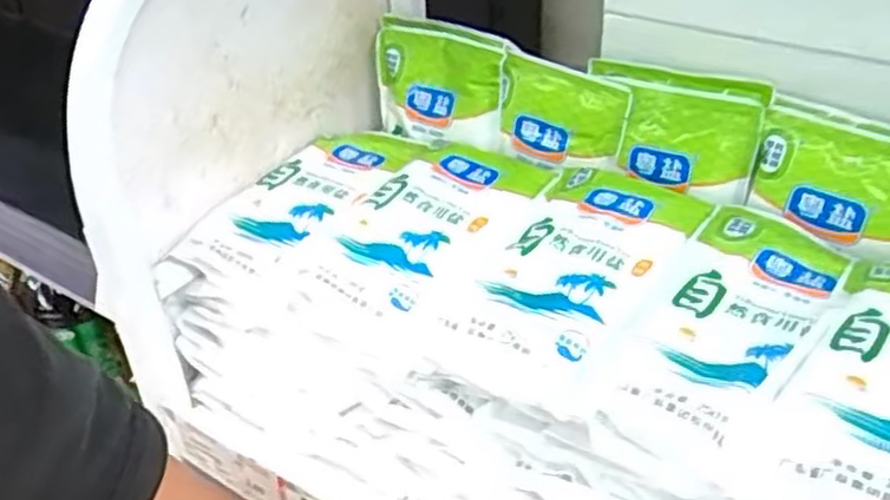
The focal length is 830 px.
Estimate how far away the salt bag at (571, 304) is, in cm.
45.2
